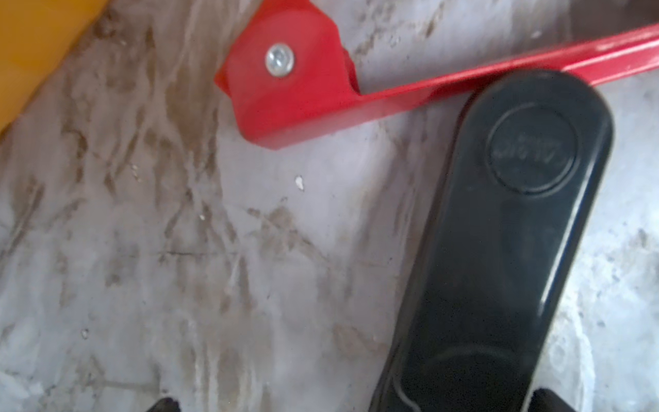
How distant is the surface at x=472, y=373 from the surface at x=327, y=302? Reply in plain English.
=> They're about 4.8 centimetres apart.
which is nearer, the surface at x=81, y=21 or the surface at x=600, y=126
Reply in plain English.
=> The surface at x=600, y=126 is closest.
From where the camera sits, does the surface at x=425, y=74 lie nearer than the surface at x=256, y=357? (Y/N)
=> Y
